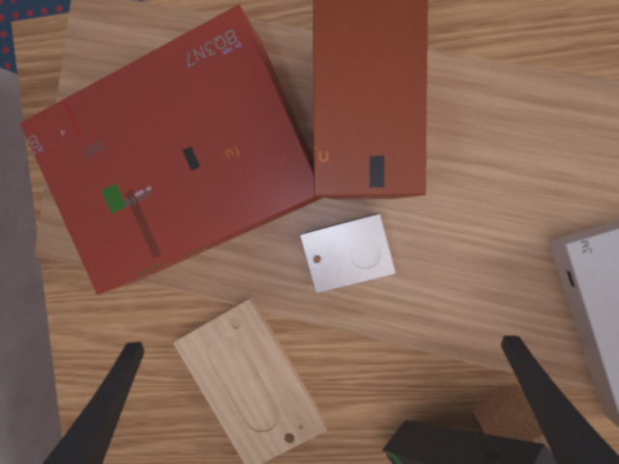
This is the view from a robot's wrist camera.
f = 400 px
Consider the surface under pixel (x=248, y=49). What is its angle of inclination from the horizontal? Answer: 0 deg
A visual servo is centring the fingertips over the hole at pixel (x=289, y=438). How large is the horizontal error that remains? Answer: 0.208 m
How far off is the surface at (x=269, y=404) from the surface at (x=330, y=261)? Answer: 0.171 m
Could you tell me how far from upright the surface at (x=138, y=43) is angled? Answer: 90 deg
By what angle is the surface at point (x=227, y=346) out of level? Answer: 0 deg
